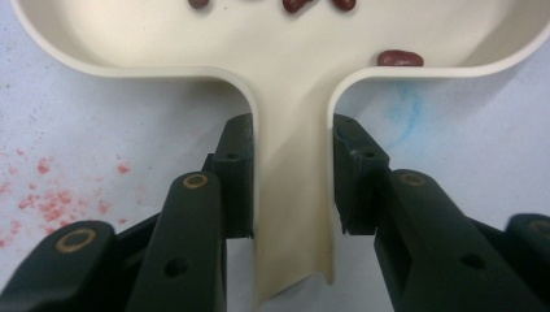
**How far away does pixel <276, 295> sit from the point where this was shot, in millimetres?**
103

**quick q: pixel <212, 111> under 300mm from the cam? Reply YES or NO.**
YES.

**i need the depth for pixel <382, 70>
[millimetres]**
86

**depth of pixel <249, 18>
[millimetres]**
100

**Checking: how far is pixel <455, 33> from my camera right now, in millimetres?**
101

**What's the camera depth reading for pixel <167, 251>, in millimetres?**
45

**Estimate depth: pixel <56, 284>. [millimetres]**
41

